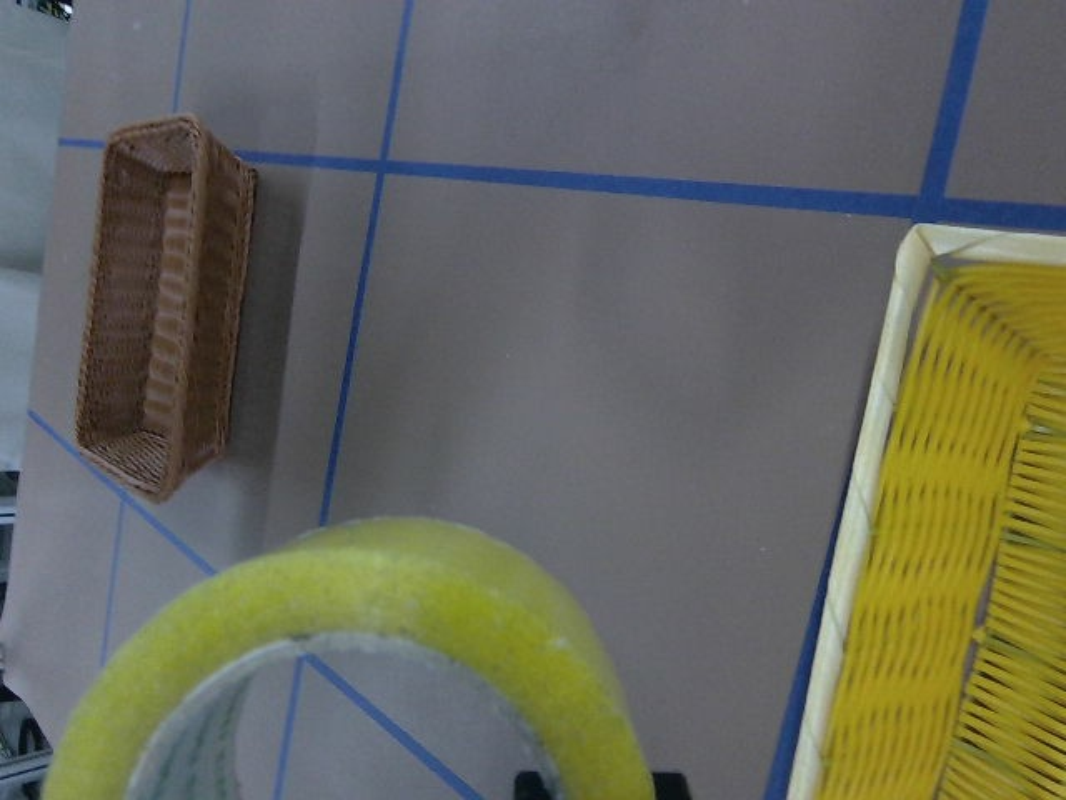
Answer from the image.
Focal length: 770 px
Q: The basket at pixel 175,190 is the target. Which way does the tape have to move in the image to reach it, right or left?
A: Left.
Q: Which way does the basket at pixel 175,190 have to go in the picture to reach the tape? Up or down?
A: Down.
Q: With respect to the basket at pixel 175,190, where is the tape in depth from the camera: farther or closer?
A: Closer.
